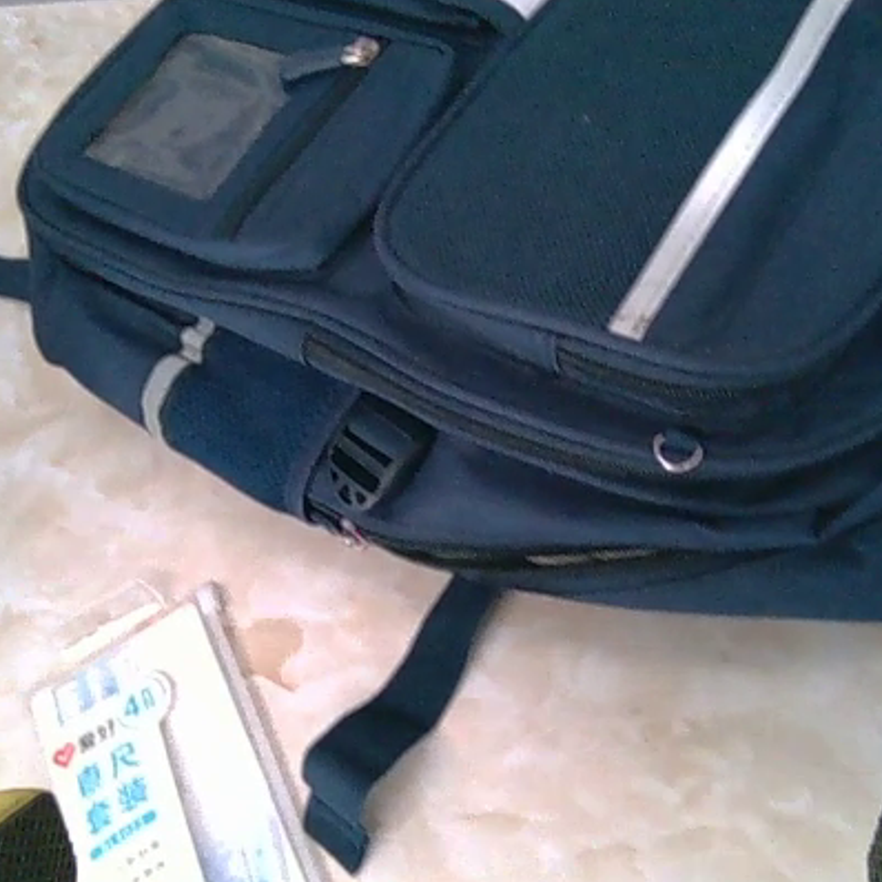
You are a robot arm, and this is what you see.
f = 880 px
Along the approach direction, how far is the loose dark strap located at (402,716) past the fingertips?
17.3 cm
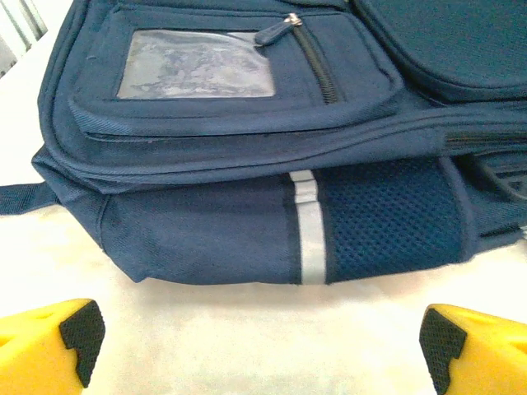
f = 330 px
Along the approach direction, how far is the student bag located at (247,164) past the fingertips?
6.0 cm
